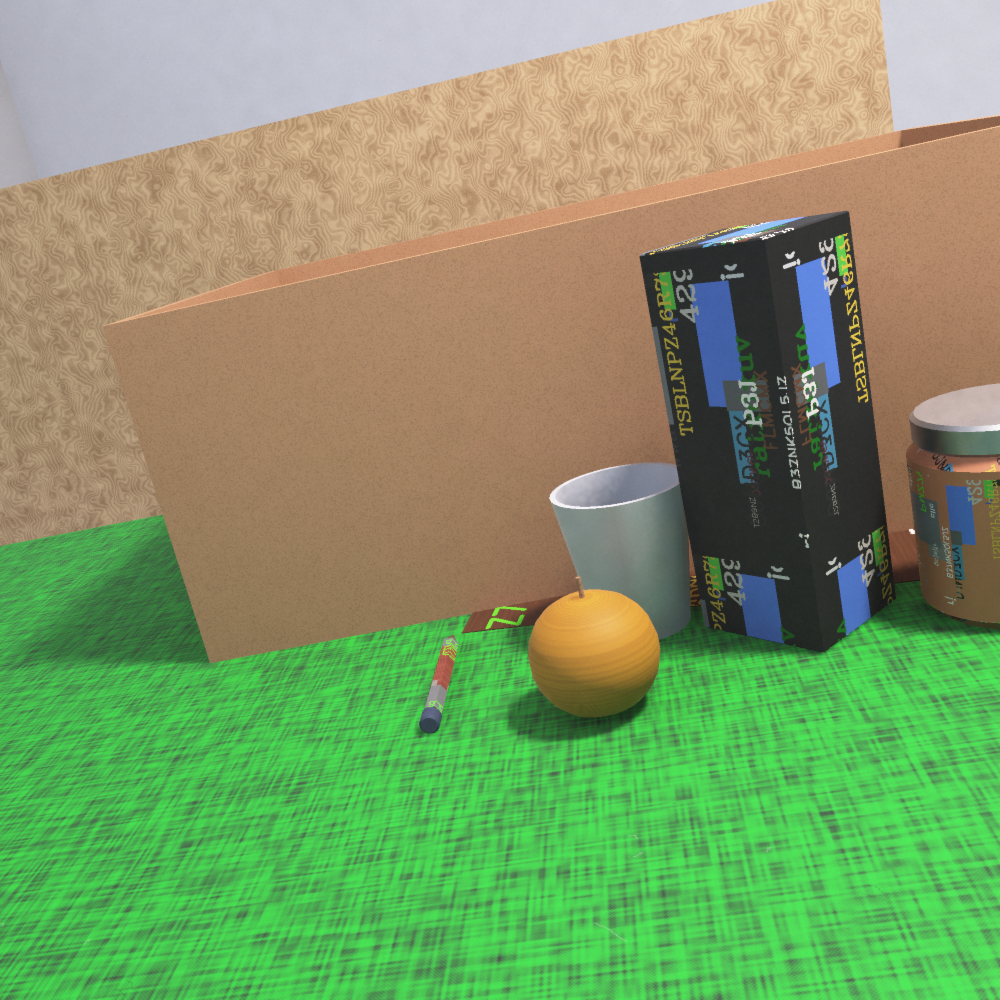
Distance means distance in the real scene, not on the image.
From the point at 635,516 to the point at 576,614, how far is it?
7.7 cm

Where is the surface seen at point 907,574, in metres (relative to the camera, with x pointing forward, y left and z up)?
(0.579, -0.223, -0.041)

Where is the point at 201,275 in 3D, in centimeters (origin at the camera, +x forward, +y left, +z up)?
(126.6, 35.7, 26.8)

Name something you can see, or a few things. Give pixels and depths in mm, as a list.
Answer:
- box (773, 427): 490 mm

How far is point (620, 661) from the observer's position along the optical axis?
1.557 ft

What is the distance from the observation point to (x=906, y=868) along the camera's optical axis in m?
0.359

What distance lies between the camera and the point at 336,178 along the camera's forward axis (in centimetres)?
122.1

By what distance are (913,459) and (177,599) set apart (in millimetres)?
558

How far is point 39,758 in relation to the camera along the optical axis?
0.596m

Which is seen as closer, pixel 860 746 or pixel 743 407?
pixel 860 746

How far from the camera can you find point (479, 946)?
14.47 inches

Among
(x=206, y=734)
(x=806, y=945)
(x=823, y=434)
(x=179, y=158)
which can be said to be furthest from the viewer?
(x=179, y=158)

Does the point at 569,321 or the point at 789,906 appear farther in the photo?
the point at 569,321

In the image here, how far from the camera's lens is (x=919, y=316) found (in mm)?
603

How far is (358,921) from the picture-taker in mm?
395

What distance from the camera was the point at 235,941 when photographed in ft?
1.311

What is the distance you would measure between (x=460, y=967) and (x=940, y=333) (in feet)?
1.449

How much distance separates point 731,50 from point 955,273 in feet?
2.166
